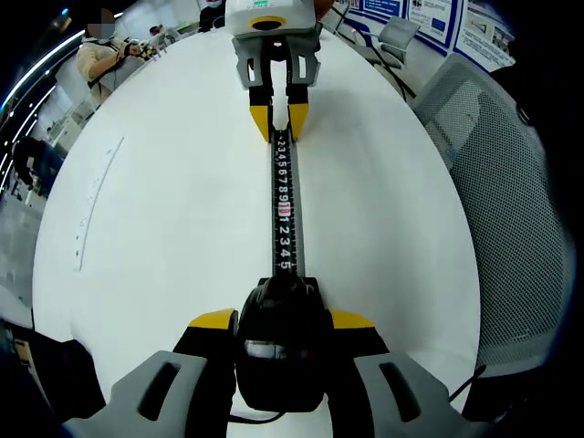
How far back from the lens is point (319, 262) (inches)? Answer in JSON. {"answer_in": 6.7}
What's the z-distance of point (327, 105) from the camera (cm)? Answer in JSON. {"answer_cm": 25.3}
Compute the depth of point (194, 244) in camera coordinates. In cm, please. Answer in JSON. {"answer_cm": 18.5}
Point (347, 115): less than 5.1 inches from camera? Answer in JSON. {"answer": false}
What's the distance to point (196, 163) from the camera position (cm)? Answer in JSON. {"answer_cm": 22.7}
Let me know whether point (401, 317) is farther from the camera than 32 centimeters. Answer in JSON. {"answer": false}
